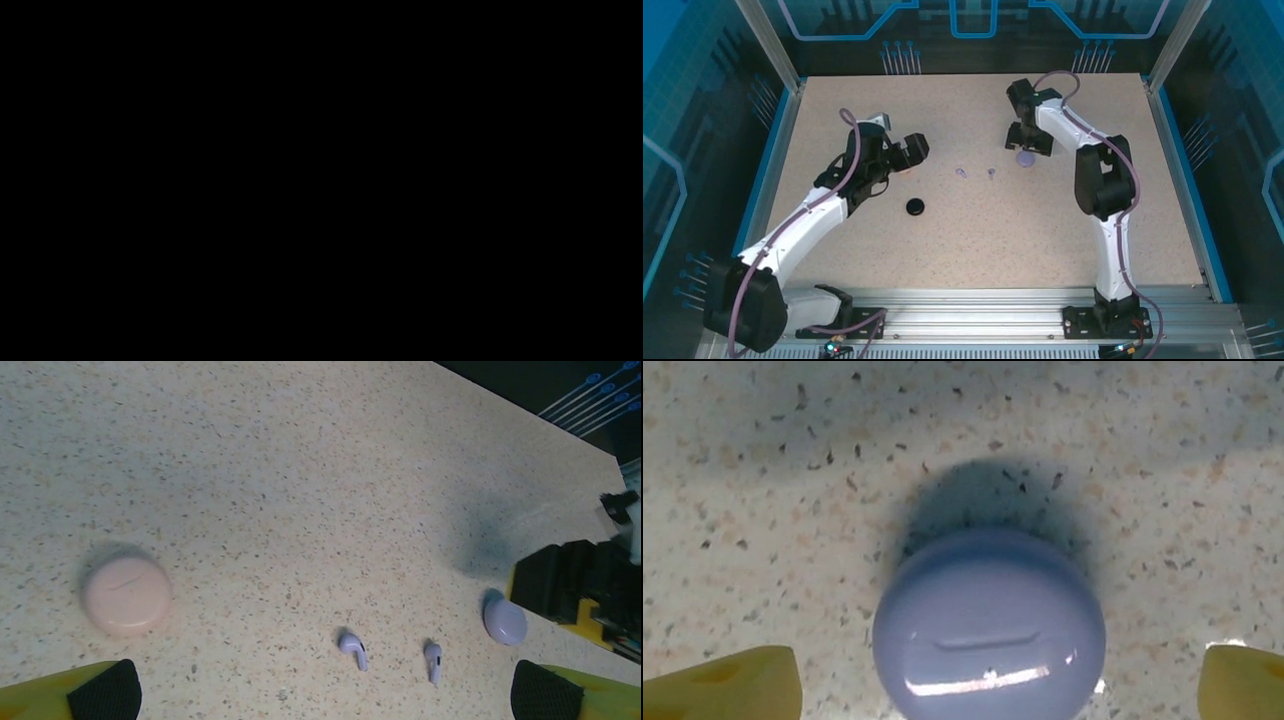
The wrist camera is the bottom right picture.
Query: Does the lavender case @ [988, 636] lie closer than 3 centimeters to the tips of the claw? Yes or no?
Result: Yes
